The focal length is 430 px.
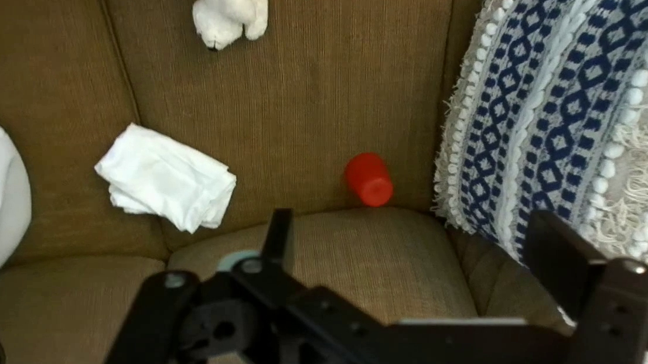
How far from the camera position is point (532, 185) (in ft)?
1.84

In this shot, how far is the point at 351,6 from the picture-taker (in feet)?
2.19

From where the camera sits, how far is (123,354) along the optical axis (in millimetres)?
84

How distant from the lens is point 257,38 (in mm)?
666

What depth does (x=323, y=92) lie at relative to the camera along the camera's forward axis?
2.360 feet

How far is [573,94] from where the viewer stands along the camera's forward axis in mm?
500

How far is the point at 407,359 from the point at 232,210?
74.1 cm

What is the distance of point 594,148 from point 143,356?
0.51 meters

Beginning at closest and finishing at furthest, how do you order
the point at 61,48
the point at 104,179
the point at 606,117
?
the point at 606,117 → the point at 61,48 → the point at 104,179

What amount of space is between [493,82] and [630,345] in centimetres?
62.6

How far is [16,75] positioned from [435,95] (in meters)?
0.67

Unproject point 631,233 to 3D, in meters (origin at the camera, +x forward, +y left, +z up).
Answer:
(0.450, -0.322, -0.054)

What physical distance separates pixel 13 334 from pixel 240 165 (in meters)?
0.42

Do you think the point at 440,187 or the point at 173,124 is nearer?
the point at 173,124

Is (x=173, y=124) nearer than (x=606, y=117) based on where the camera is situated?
No

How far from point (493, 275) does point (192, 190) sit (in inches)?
20.96

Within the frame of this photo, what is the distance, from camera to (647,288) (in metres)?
0.10

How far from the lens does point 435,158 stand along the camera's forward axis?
807 mm

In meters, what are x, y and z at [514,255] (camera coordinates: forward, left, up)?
(0.638, -0.283, -0.109)

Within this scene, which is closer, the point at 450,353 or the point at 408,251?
the point at 450,353

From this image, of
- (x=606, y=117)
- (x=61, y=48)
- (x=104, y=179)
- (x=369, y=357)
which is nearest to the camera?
(x=369, y=357)

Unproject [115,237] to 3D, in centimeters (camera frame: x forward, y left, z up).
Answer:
(78.6, 38.0, -10.1)

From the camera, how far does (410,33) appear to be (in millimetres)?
701
